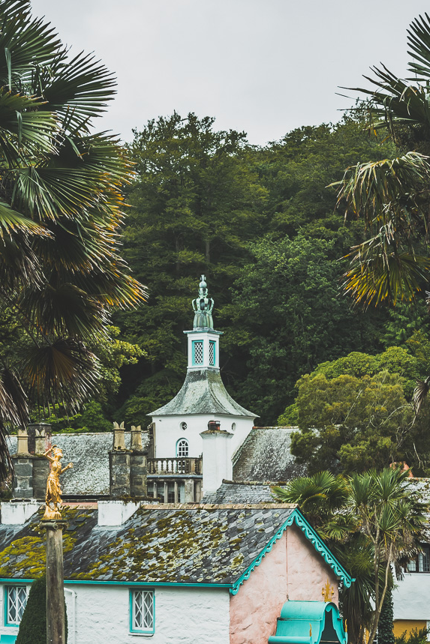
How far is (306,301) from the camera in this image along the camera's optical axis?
2341 inches

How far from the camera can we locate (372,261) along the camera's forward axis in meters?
10.7

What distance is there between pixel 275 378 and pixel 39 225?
51.1 m

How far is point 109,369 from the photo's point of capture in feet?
113

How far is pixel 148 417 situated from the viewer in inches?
2329

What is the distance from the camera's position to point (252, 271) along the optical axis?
61.8 m

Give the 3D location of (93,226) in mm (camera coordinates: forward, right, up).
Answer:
(11000, -1365, 1076)

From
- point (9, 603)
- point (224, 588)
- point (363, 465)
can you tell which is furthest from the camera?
point (363, 465)

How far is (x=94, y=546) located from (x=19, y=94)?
53.8 feet

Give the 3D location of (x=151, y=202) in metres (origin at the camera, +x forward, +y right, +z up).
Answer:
(65.29, -4.20, 7.97)

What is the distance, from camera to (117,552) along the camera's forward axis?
23532 millimetres

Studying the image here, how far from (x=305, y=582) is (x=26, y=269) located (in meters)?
15.0

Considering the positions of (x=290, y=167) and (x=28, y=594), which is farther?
(x=290, y=167)

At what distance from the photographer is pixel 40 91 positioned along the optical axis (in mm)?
10554

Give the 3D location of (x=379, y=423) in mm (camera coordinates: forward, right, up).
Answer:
(37084, 6268, -3865)

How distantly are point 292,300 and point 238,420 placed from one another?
11181 mm

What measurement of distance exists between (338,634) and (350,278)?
14379 millimetres

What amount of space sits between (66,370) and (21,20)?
4.03 meters

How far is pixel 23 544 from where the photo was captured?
25.4 meters

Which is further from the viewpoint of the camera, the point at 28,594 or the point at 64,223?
the point at 28,594

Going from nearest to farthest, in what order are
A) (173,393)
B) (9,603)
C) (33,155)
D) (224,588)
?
(33,155) < (224,588) < (9,603) < (173,393)

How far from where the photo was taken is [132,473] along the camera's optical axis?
25.7 metres

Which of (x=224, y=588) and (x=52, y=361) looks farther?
(x=224, y=588)
